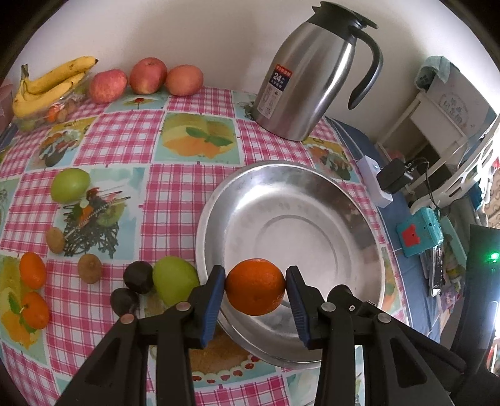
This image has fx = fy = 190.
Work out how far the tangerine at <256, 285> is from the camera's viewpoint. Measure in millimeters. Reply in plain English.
The camera is separated from the tangerine at <256, 285> by 105 mm.
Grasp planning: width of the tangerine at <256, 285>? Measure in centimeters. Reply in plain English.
The real-world width of the tangerine at <256, 285> is close to 3.7 cm.
